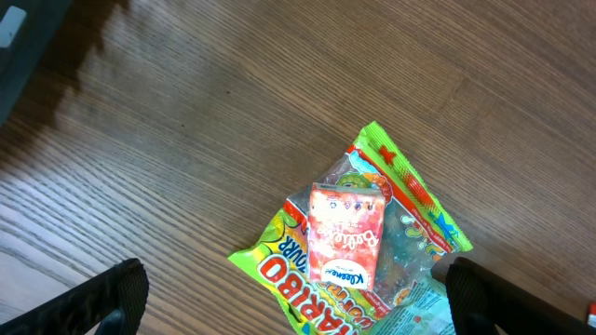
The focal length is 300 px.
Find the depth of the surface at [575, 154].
0.274m.
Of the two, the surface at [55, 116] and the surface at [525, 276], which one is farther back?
The surface at [525, 276].
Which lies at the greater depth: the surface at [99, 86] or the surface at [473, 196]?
The surface at [473, 196].
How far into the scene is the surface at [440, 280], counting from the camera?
0.283m.
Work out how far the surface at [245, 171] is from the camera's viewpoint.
0.255m.
